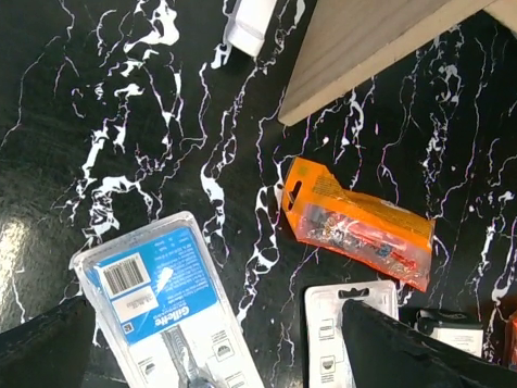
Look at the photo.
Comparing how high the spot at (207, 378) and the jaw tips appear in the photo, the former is lower.
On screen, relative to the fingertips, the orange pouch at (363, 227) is higher.
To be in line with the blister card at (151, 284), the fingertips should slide 5.7 cm to the left.
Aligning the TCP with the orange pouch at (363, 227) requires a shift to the right.
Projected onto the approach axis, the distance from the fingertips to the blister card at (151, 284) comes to 11.5 cm.
